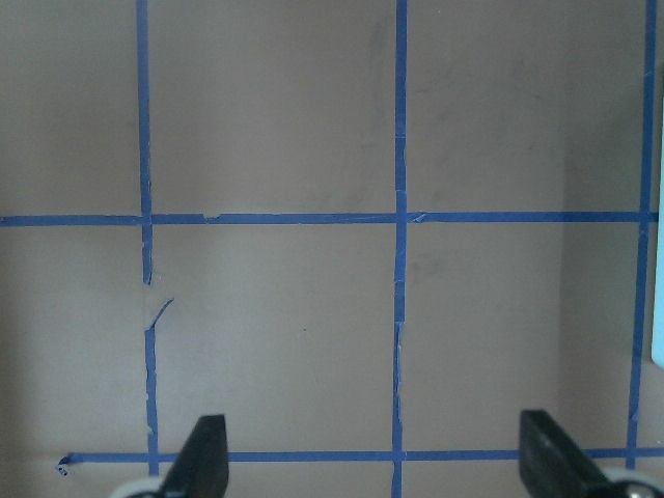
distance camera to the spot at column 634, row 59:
46 cm.
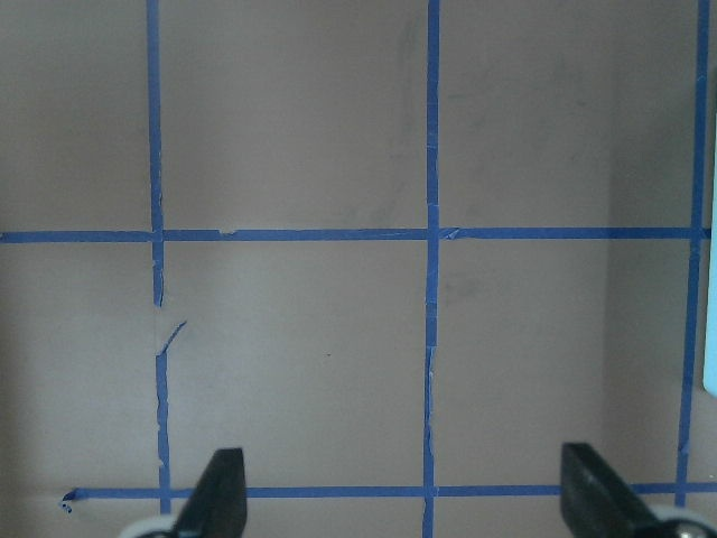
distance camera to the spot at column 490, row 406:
48 cm.
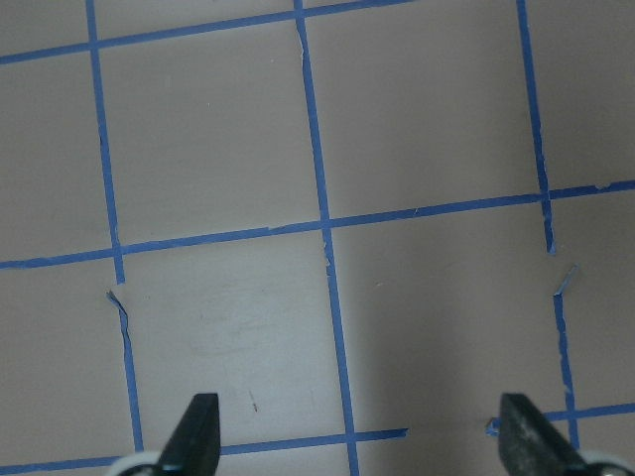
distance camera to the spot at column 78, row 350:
53 cm.
